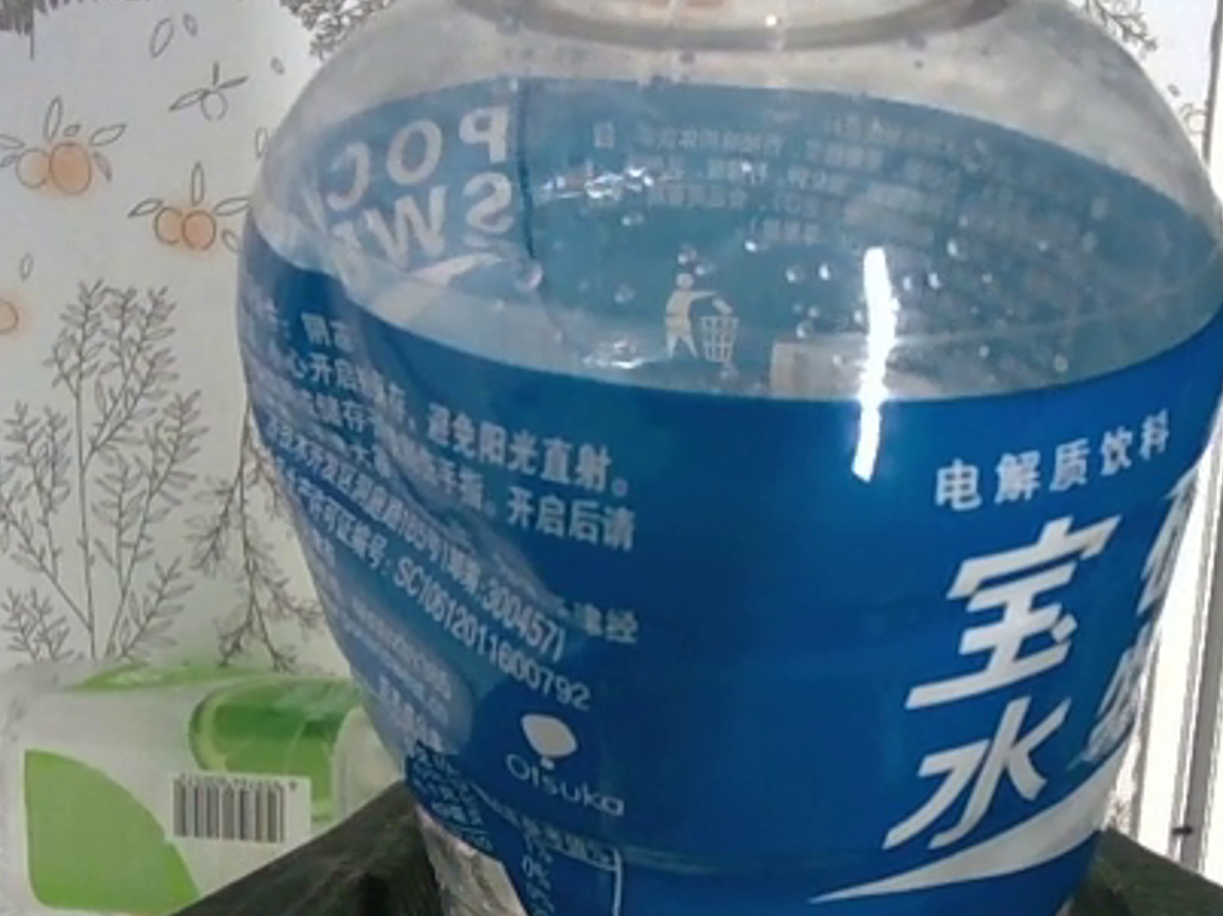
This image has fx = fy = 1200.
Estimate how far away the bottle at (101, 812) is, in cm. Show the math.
Physical size ~ 6.0 cm
Edges: (97, 912), (107, 663)
Size in the image = sqrt((107 - 97)**2 + (912 - 663)**2) = 249 px
Distance = focal length * physical size / size in the image = 1200 * 6.0 / 249 = 28.9 cm
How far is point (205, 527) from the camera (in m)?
0.318
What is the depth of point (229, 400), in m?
0.313
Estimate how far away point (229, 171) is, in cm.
30.5
